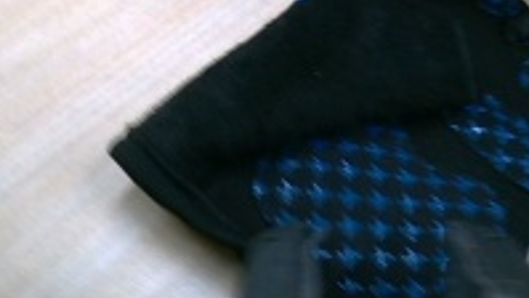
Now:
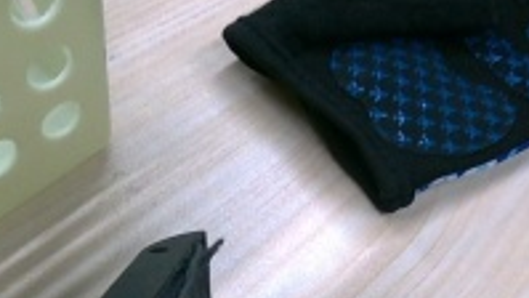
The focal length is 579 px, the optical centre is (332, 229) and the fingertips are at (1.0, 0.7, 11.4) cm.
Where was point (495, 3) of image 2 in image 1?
[473, 66]
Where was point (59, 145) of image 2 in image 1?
out of view
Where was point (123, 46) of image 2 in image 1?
[5, 168]
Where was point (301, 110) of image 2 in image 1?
[226, 249]
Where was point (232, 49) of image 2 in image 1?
[127, 173]
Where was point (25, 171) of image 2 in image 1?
out of view
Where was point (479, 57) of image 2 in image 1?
[458, 129]
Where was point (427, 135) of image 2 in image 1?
[384, 276]
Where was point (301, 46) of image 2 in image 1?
[213, 169]
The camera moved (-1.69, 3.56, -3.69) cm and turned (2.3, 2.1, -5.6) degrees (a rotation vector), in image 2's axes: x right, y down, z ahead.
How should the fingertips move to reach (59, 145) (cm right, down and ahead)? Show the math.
Match in image 1: out of view, so can't triangulate
Depth ≈ 12.3 cm
Right of the camera = (x − centre x) × depth ÷ focal length = (59 − 332) × 12.3 ÷ 579 = -5.8 cm
Down from the camera = (y − centre y) × depth ÷ focal length = (145 − 229) × 12.3 ÷ 579 = -1.8 cm
Offset = (right, down, depth) − fingertips = (-5.8, -1.8, 12.3) − (1.0, 0.7, 11.4) = (-6.8, -2.5, 0.9) cm
If I closed now, would that point be between the fingertips? no
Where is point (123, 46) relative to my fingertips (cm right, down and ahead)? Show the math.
Match in image 1: (5, 168)
Lens distortion: small
Without the rotation = (5, 168) rotated by (-2.3, -2.1, 5.6) degrees = (-15, 157)
Parallax in x = -15 − 123 = -138 px
Pixels from centre = -15 − 332 = -347 px
Depth = (focal length × move right − pixels from centre × move ahead) ÷ parallax = (579 × (-1.69) − (-347) × (-3.69)) ÷ (-138) = (-978.51 − 1280.43) ÷ (-138) = -2258.94 ÷ (-138) = 16.4 cm
Right of the camera = (x − centre x) × depth ÷ focal length = (123 − 332) × 16.4 ÷ 579 = -5.9 cm
Down from the camera = (y − centre y) × depth ÷ focal length = (46 − 229) × 16.4 ÷ 579 = -5.2 cm
Offset = (right, down, depth) − fingertips = (-5.9, -5.2, 16.4) − (1.0, 0.7, 11.4) = (-6.9, -5.9, 5.0) cm
If I closed now, would that point be between the fingertips? no
